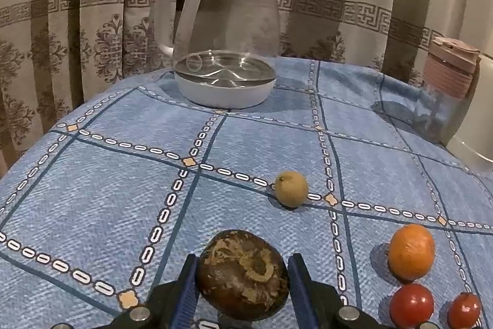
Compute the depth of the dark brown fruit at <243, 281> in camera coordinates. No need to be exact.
106 millimetres
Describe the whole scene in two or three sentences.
A table is covered with a blue cloth patterned with chain-like lines, and a black gripper reaches in around a round, dark brown object. To the right are small round items in yellowish-brown, orange and red. A glass pitcher with a white base and a clear bottle with a pinkish-brown lid stand farther back, in front of patterned curtains.
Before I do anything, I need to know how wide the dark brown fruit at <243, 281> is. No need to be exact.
42 millimetres
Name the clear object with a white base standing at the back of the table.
A glass pitcher or kettle
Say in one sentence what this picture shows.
A black gripper is positioned around a dark brown, round object on a blue patterned tablecloth, with small fruits and some containers nearby.
